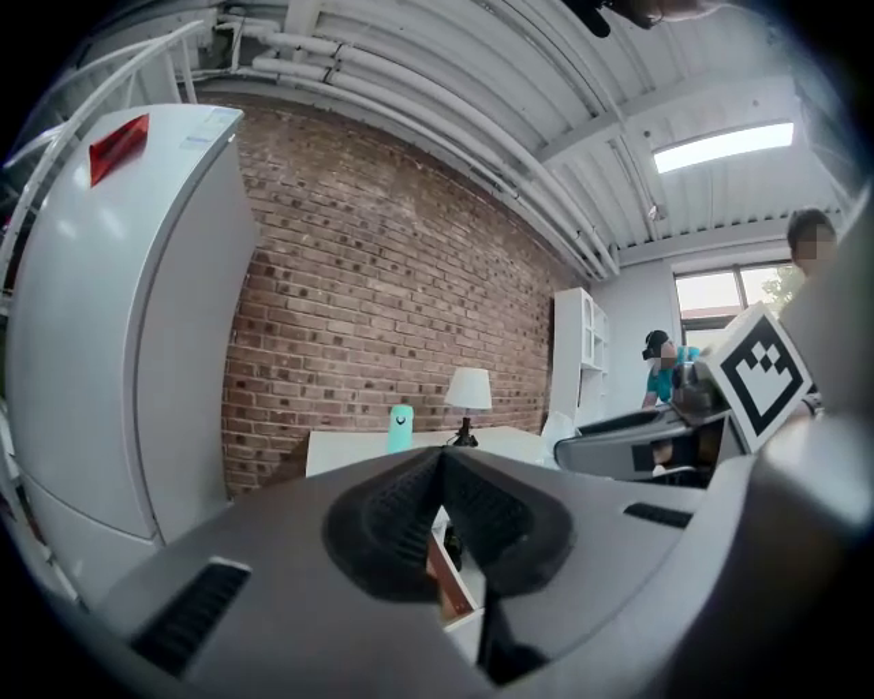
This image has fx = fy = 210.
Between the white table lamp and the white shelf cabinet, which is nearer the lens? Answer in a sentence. It's the white table lamp.
